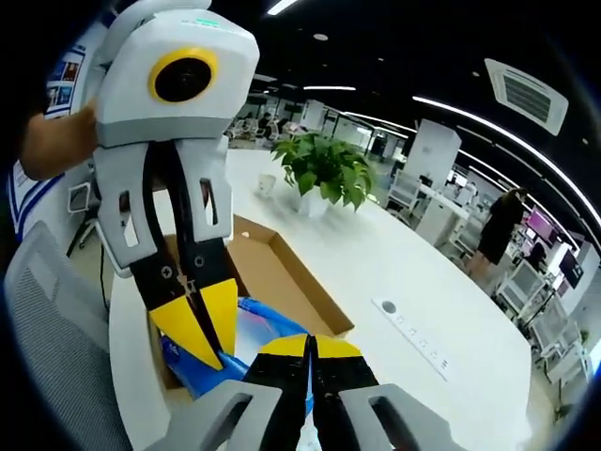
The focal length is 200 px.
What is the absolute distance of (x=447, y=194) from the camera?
4.094m

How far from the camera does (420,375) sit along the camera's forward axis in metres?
0.294

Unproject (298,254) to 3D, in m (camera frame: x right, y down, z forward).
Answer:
(-0.030, 0.034, 0.534)

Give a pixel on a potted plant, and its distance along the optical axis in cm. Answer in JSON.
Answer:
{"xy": [323, 172], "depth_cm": 60.2}

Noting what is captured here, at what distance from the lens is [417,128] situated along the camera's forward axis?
4.373m

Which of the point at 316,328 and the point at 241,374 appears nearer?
the point at 241,374

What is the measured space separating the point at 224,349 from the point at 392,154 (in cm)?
618.2

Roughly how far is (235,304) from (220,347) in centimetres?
2.6

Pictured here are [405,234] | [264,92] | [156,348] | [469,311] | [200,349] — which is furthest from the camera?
[264,92]

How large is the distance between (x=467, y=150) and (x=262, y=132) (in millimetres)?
6241

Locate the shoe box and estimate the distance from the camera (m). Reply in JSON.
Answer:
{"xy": [283, 271], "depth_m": 0.429}

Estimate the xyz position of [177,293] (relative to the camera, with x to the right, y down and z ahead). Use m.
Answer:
(-0.061, 0.024, 0.075)

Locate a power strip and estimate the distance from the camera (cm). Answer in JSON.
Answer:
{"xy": [411, 329], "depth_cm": 39.9}

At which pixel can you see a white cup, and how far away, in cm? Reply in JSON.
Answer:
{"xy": [267, 185], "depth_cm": 75.5}

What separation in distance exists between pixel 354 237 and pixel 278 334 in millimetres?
609

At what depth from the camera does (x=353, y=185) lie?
617 millimetres

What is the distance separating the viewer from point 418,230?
2.795m

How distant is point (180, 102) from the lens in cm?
5.4

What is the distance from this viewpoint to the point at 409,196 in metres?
2.835

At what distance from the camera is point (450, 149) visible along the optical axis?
382.5cm

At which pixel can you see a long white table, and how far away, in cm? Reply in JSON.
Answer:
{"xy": [422, 281], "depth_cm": 58.3}

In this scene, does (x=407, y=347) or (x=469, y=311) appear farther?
(x=469, y=311)
